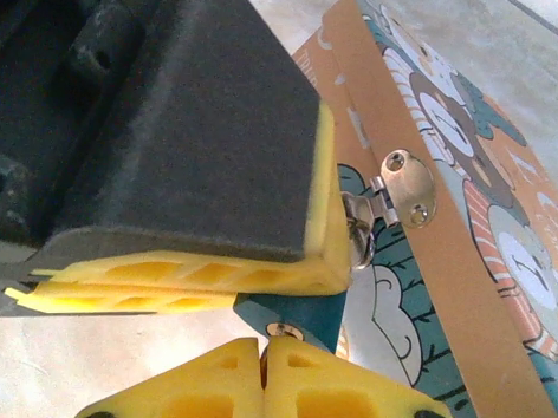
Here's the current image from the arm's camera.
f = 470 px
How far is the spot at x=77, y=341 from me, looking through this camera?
7.0 inches.
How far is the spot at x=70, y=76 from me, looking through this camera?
2.4 inches.
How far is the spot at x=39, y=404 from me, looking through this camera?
6.4 inches.
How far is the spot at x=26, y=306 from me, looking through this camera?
3.2 inches.
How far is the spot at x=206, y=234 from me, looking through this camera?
2.4 inches.
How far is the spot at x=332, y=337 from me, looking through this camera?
4.0 inches.
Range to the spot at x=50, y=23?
2.4 inches.
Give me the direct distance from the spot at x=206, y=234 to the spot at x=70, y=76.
1.1 inches.
